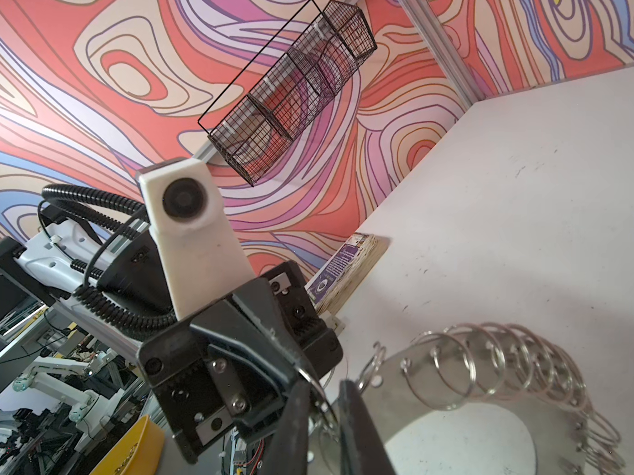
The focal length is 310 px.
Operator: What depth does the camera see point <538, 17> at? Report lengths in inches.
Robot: 20.5
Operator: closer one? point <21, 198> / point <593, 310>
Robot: point <593, 310>
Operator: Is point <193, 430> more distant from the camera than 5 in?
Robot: yes
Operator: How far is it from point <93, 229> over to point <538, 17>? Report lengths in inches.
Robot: 29.7
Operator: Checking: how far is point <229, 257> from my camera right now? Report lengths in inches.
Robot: 7.4
